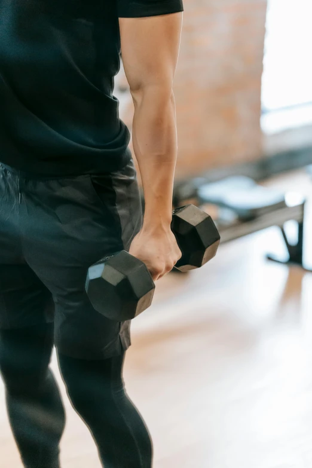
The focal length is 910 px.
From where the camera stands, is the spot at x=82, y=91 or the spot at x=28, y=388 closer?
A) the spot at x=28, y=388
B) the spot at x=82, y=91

B

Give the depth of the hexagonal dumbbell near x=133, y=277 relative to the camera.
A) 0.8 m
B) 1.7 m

B

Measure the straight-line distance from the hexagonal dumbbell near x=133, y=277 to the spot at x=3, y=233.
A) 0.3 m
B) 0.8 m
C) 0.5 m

A

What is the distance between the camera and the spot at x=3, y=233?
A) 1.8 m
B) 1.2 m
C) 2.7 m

A

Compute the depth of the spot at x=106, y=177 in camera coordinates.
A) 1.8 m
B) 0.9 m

A

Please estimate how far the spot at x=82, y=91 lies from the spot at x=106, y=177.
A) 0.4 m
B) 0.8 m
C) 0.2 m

C

